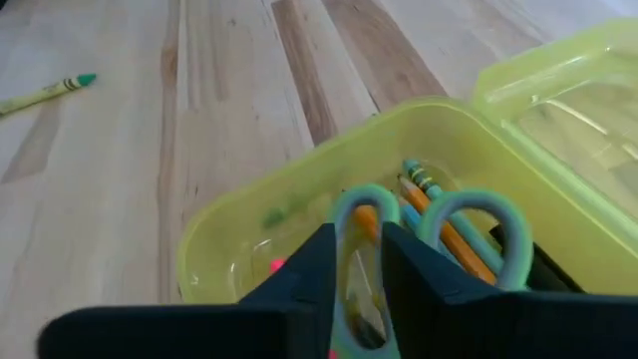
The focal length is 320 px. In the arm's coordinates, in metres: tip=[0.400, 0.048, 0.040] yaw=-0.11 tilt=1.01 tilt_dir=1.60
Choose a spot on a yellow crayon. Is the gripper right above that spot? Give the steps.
Yellow crayon: at (67, 85)
Where the gripper would land: (368, 274)
Offset right in the image ≈ -0.231 m
Offset up in the image ≈ 0.167 m
Image right, in the arm's axes = (cos(yaw), sin(yaw)) = (cos(-0.11), sin(-0.11)) = (0.994, -0.110)
Image up, in the arm's axes = (-sin(yaw), cos(yaw)) = (0.110, 0.994)
Move = offset right × image right + offset up × image up = -0.231 × (0.994, -0.110) + 0.167 × (0.110, 0.994) = (-0.211, 0.191) m
New position = tip + move = (0.400, 0.048) + (-0.211, 0.191) = (0.189, 0.239) m
Length of the move = √((-0.211)² + 0.191²) = 0.285 m
Lined up (within 0.02 m)? 0.285 ≥ 0.02, so no
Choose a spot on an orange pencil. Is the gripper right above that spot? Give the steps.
Orange pencil: at (471, 260)
Where the gripper would land: (368, 274)
Offset right in the image ≈ 0.041 m
Offset up in the image ≈ 0.000 m
Image right, in the arm's axes = (cos(yaw), sin(yaw)) = (cos(-0.11), sin(-0.11)) = (0.994, -0.110)
Image up, in the arm's axes = (-sin(yaw), cos(yaw)) = (0.110, 0.994)
Move = offset right × image right + offset up × image up = 0.041 × (0.994, -0.110) + 0.000 × (0.110, 0.994) = (0.041, -0.005) m
New position = tip + move = (0.400, 0.048) + (0.041, -0.005) = (0.441, 0.043) m
Length of the move = √(0.041² + (-0.005)²) = 0.041 m
Lined up (within 0.02 m)? 0.041 ≥ 0.02, so no
